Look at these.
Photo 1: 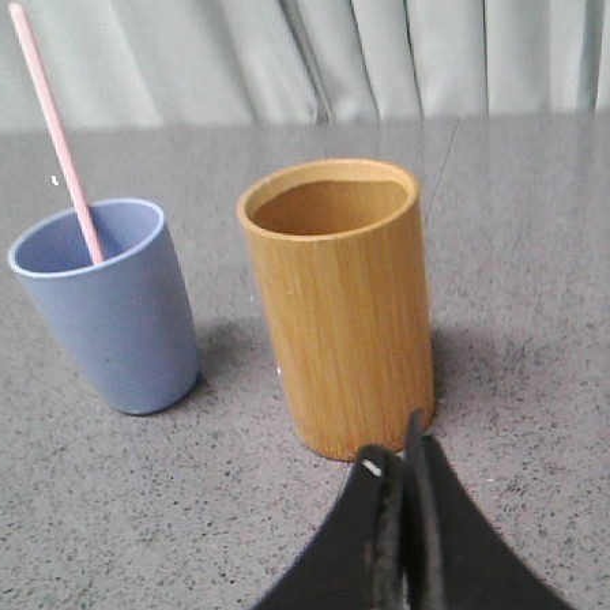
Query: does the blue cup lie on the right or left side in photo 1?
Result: Left
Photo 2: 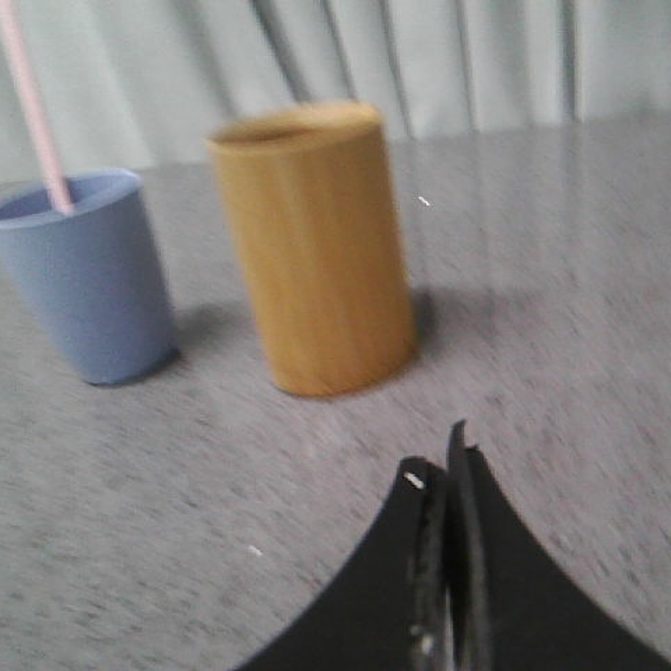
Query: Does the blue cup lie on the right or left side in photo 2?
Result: Left
